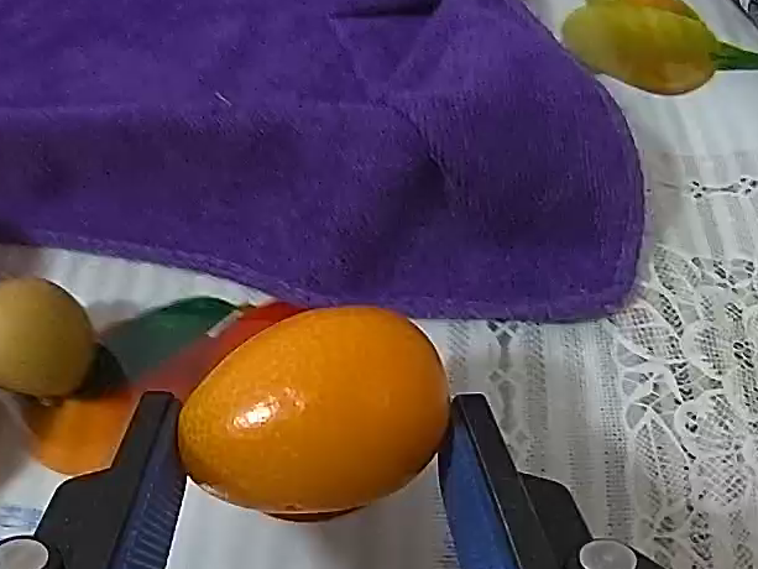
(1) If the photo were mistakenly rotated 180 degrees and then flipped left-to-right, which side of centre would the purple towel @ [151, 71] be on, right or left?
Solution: left
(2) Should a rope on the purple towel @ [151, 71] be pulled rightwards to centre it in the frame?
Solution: yes
